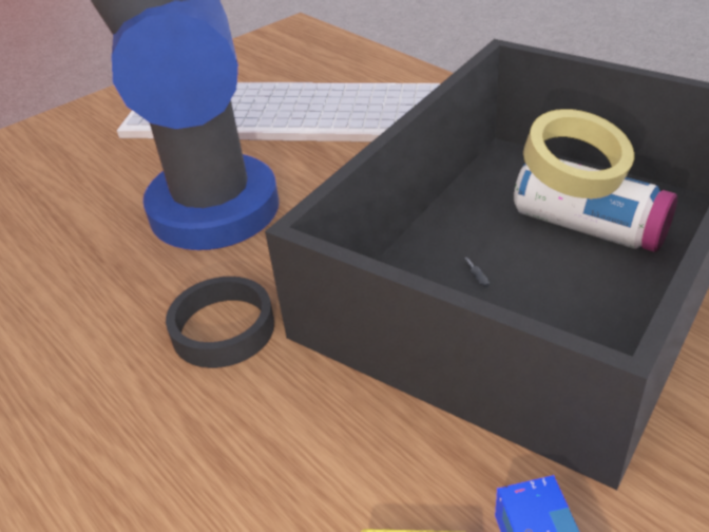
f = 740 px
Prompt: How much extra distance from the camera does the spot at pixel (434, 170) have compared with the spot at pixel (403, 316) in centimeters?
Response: The gap is 22.8 cm.

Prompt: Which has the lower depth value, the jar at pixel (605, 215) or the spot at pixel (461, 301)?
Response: It's the spot at pixel (461, 301).

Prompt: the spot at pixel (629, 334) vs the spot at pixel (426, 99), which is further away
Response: The spot at pixel (426, 99) is deeper.

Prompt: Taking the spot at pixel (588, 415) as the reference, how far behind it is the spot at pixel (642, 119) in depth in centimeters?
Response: Roughly 27.0 cm.

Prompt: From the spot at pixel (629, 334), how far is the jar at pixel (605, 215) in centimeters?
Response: I get 12.1 cm.

